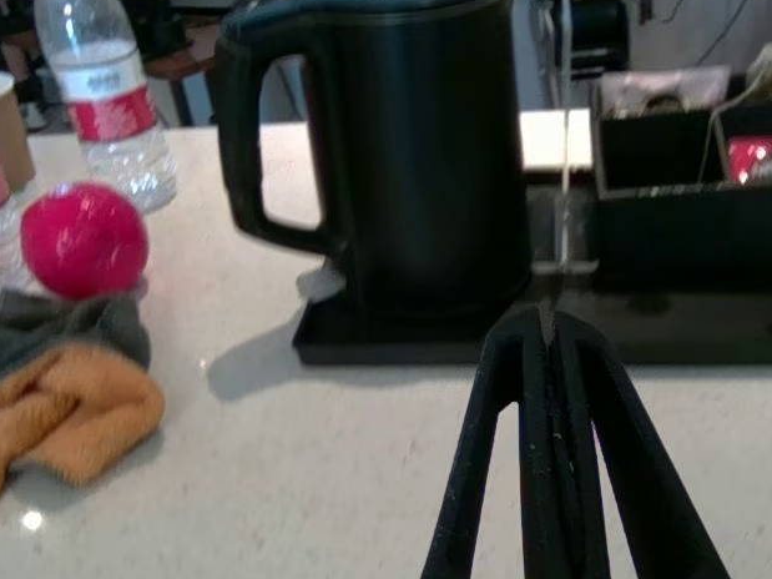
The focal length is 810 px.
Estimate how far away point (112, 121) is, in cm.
61.1
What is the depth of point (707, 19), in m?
1.712
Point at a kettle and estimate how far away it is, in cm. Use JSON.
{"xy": [413, 134], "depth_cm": 45.1}
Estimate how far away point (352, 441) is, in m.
0.439
